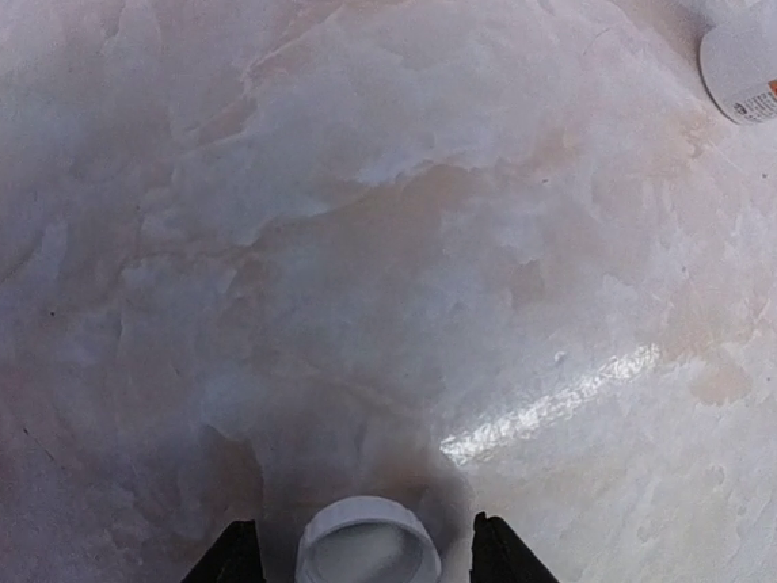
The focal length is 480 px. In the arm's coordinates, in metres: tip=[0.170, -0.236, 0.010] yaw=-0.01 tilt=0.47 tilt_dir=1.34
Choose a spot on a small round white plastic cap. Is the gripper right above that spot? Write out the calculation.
Small round white plastic cap: at (369, 561)
Where the gripper would land: (363, 529)
Gap right in the picture ≈ 0.001 m
Gap up in the picture ≈ -0.009 m
Picture right, in the arm's axes = (cos(yaw), sin(yaw)) = (cos(-0.01), sin(-0.01)) = (1.000, -0.010)
Picture up, in the arm's axes = (-sin(yaw), cos(yaw)) = (0.010, 1.000)
Move = gap right × picture right + gap up × picture up = 0.001 × (1.000, -0.010) + (-0.009) × (0.010, 1.000) = (0.001, -0.009) m
Target = tip + move = (0.170, -0.236) + (0.001, -0.009) = (0.171, -0.245) m
Length of the move = √(0.001² + (-0.009)²) = 0.009 m
Lined up (within 0.02 m)? 0.009 < 0.02, so yes
